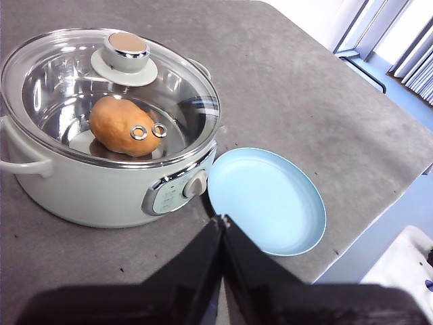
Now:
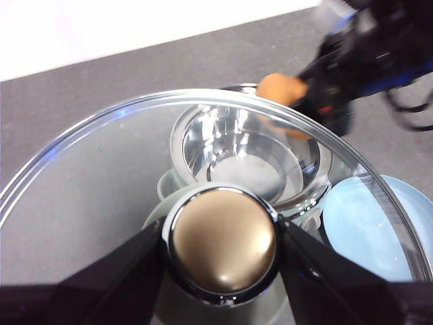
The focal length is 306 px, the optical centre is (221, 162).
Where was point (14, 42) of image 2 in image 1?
out of view
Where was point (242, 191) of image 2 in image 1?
moved
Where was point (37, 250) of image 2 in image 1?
out of view
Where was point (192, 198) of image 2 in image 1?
moved
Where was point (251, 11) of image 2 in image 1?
out of view
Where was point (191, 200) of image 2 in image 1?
moved
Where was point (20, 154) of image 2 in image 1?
out of view
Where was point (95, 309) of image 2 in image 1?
on the gripper
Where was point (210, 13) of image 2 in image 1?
out of view
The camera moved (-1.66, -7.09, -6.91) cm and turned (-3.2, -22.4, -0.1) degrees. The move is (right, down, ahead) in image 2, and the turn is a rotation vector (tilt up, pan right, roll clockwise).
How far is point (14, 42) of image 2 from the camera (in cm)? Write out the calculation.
Match in image 1: out of view, so can't triangulate
Depth ≈ 66.6 cm
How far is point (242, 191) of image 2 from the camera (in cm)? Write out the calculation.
Match in image 1: it moved, so can't triangulate
Depth ≈ 11.6 cm
